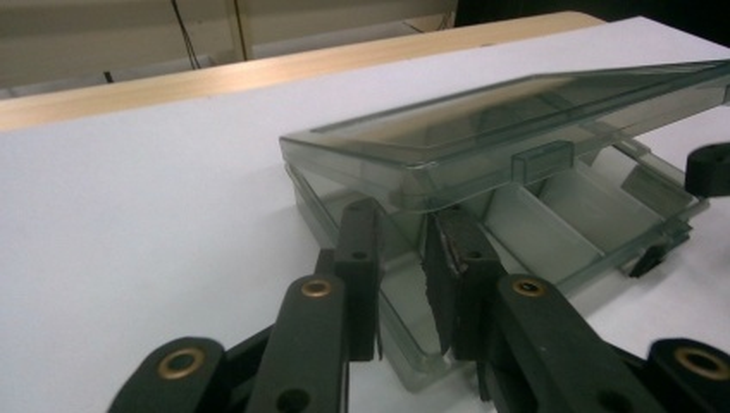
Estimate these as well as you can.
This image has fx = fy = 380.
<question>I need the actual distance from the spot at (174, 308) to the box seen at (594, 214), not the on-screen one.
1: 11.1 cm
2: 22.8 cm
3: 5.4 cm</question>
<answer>2</answer>
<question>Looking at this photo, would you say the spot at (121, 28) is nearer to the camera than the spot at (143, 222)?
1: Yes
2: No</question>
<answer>2</answer>
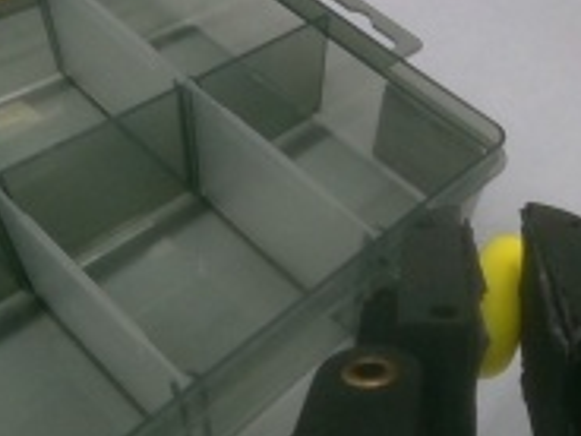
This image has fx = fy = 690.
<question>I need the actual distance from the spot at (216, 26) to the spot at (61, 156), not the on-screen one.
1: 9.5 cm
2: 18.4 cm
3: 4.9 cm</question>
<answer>1</answer>
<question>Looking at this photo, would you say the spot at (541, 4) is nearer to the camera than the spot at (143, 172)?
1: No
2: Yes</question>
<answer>1</answer>
